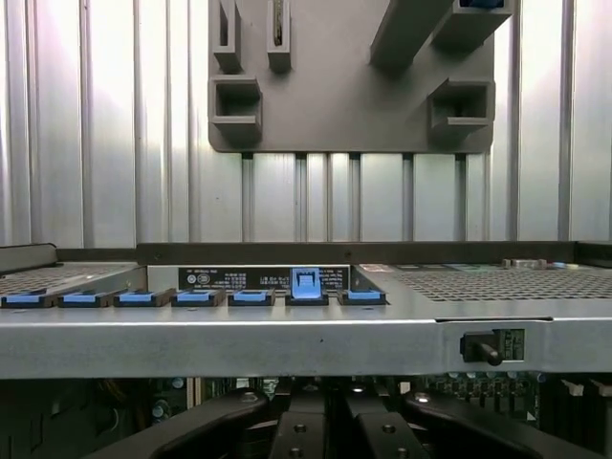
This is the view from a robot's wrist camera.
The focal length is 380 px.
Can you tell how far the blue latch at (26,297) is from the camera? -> About 0.132 m.
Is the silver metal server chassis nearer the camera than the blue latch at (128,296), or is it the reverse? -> The silver metal server chassis.
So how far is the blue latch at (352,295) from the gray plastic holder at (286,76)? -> About 0.198 m.
